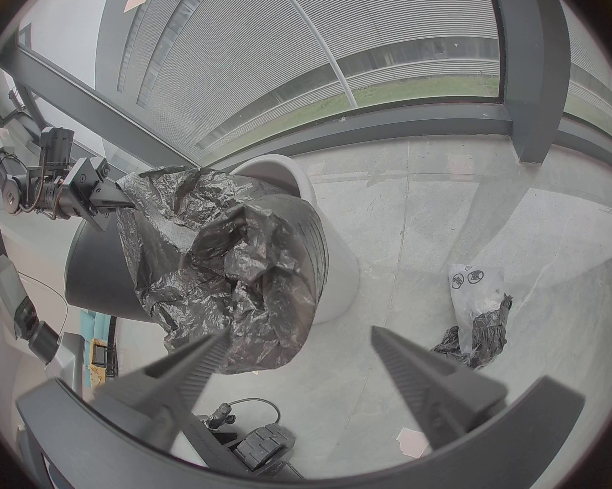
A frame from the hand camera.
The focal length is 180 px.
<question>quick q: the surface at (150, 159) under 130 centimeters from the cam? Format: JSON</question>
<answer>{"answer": true}</answer>
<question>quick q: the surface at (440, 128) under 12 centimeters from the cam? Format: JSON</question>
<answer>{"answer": false}</answer>
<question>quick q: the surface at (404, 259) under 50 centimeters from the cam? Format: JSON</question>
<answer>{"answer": true}</answer>
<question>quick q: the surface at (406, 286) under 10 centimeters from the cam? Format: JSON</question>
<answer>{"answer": false}</answer>
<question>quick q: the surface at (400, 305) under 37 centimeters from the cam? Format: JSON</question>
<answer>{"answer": true}</answer>
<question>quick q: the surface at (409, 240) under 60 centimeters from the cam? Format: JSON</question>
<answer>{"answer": true}</answer>
